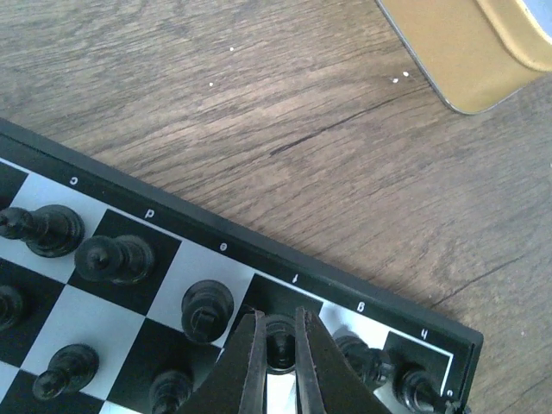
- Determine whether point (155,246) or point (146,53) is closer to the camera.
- Point (155,246).
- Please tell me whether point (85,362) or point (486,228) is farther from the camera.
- Point (486,228).
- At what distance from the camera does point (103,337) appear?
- 12.4 centimetres.
